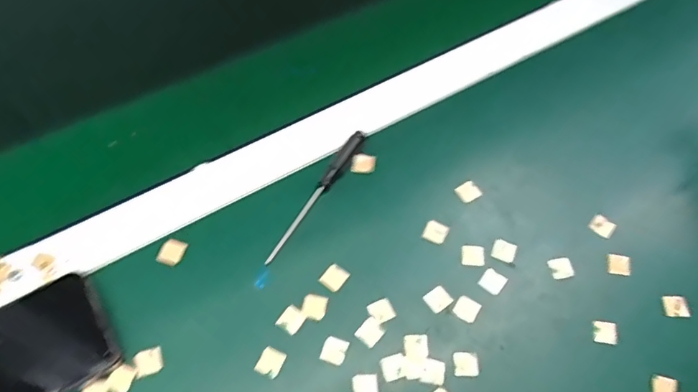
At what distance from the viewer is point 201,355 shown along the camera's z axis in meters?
0.360

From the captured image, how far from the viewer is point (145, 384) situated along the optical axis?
350 mm

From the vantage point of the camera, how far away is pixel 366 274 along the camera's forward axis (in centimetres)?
39.2

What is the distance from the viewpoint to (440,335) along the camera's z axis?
0.373 m

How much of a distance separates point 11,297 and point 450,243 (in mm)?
323

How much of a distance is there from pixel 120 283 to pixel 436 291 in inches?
9.17

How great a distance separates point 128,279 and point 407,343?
0.683 ft

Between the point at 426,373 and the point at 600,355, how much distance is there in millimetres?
127

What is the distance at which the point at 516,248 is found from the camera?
15.91 inches

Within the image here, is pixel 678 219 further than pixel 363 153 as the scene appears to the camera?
Yes

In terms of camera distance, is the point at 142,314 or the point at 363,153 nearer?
the point at 142,314

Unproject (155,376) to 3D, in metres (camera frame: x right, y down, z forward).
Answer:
(-0.132, 0.123, 0.353)

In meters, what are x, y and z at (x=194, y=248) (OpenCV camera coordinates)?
(-0.118, 0.040, 0.396)

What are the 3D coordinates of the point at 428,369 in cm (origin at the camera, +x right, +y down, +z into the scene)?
(5.5, 12.1, 36.1)

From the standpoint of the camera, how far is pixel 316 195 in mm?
414

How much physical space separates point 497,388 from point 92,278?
0.298 metres

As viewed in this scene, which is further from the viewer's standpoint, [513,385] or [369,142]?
[369,142]

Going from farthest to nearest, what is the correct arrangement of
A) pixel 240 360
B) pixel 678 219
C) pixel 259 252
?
pixel 678 219 → pixel 259 252 → pixel 240 360

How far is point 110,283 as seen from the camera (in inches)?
14.76

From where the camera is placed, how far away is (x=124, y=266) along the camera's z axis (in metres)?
0.382

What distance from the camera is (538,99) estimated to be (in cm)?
50.7

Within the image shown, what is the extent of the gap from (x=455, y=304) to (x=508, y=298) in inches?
1.62

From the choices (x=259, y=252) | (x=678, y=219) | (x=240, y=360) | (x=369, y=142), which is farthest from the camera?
(x=678, y=219)
